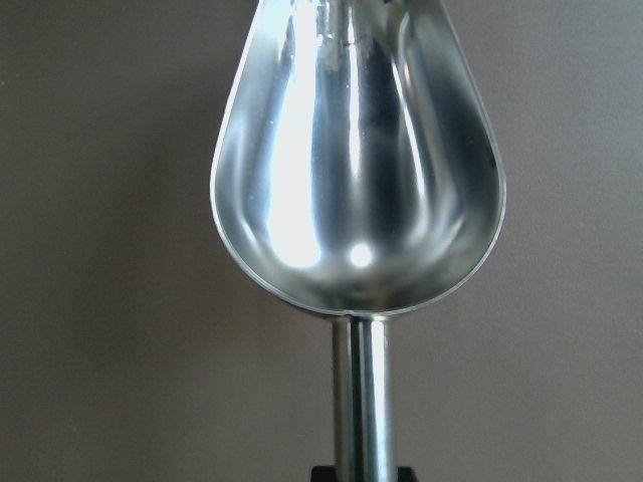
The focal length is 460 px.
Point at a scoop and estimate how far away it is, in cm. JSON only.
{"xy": [358, 185], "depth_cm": 14.9}
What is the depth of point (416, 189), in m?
0.150
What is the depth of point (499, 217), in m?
0.147
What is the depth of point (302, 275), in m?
0.139
